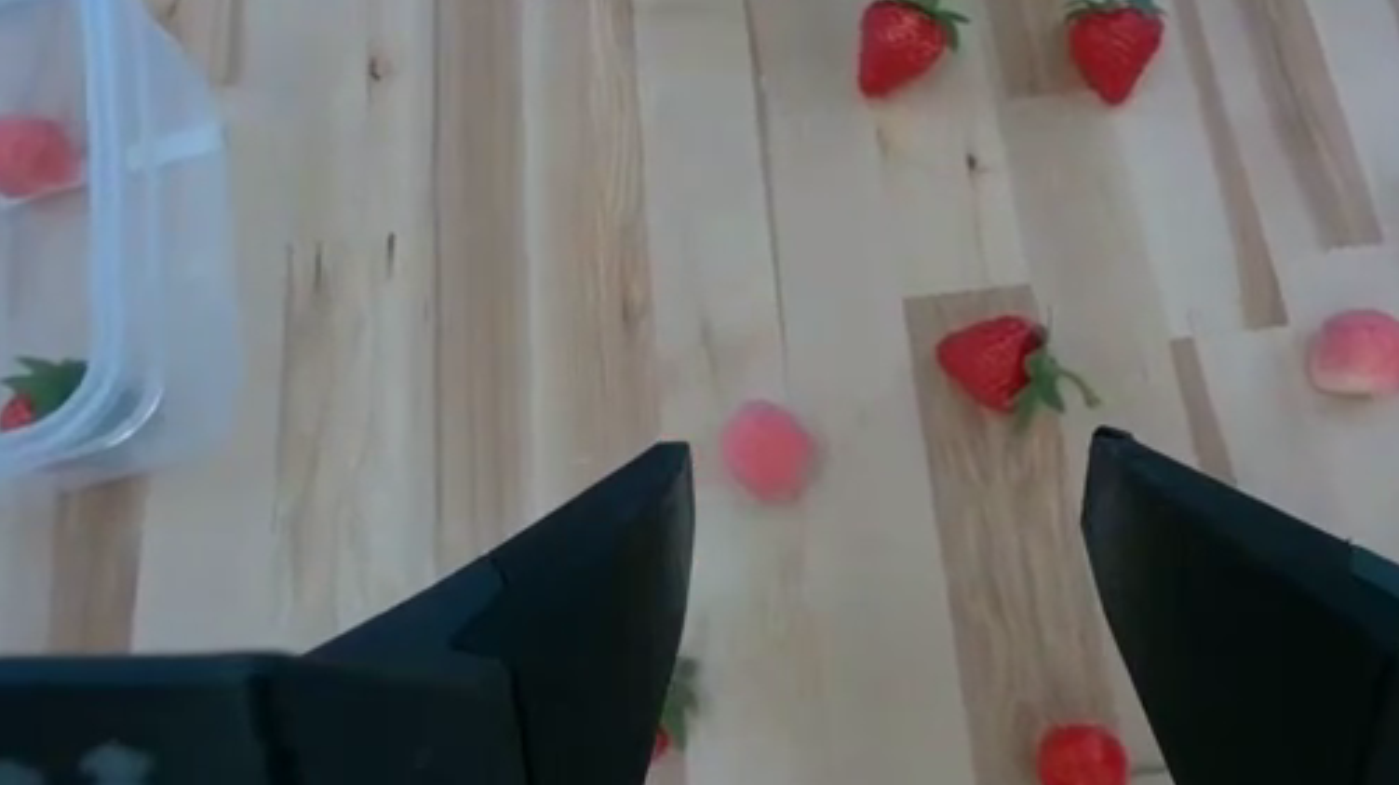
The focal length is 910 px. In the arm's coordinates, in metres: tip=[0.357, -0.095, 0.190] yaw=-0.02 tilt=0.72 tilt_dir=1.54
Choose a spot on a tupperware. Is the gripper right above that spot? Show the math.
Tupperware: at (138, 199)
Where the gripper would land: (828, 600)
Offset right in the picture ≈ -0.197 m
Offset up in the picture ≈ 0.100 m
Picture right, in the arm's axes = (cos(yaw), sin(yaw)) = (cos(-0.02), sin(-0.02)) = (1.000, -0.020)
Picture up, in the arm's axes = (-sin(yaw), cos(yaw)) = (0.020, 1.000)
Move = offset right * picture right + offset up * picture up = -0.197 * (1.000, -0.020) + 0.100 * (0.020, 1.000) = (-0.195, 0.104) m
Goal = tip + move = (0.357, -0.095) + (-0.195, 0.104) = (0.162, 0.009) m
Length of the move = sqrt((-0.195)^2 + 0.104^2) = 0.221 m
Lined up (within 0.02 m)? 0.221 >= 0.02, so no
